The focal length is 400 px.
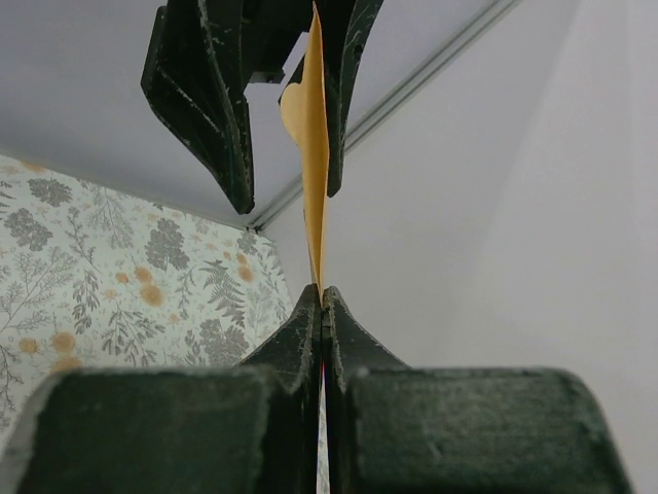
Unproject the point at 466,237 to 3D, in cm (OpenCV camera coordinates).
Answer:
(24.6, -2.0, 71.3)

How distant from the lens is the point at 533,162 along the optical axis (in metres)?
0.667

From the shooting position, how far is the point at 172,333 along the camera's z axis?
66.1cm

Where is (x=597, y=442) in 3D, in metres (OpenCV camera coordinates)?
(0.021, 0.015, 0.030)

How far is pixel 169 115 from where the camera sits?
0.680ft

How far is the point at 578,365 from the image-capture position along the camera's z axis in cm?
56.7

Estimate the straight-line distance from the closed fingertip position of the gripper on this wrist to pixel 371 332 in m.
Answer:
0.668

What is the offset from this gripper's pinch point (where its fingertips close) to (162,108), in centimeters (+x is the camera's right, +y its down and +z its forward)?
(-8.3, -9.0, 5.7)

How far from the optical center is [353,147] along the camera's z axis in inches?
35.86

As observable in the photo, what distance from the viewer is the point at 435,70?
0.817m

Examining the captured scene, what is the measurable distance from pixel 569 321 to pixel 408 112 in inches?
19.77

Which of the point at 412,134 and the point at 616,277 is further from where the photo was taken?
the point at 412,134

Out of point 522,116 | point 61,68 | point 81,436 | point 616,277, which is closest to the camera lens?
point 81,436

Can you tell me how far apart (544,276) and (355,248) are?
370 millimetres

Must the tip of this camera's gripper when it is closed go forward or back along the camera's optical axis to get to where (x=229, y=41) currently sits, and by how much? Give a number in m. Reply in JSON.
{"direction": "forward", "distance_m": 0.023}

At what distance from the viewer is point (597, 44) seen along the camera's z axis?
0.642 metres

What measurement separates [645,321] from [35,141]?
0.957 m

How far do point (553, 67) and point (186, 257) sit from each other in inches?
29.19

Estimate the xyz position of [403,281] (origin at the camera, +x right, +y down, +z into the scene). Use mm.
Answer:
(146, 63, 774)

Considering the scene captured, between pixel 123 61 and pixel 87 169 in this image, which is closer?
pixel 123 61

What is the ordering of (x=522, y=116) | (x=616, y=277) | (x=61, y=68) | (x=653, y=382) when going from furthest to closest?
1. (x=522, y=116)
2. (x=61, y=68)
3. (x=616, y=277)
4. (x=653, y=382)

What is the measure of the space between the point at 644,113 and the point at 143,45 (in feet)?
2.462

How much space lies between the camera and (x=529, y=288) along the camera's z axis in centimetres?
62.9

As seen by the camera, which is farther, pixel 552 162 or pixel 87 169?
pixel 87 169

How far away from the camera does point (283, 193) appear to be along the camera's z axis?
0.997 metres

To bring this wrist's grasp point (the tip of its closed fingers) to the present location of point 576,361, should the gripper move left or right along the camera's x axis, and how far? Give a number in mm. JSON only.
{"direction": "right", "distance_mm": 358}

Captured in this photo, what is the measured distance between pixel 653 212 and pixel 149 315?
760 mm
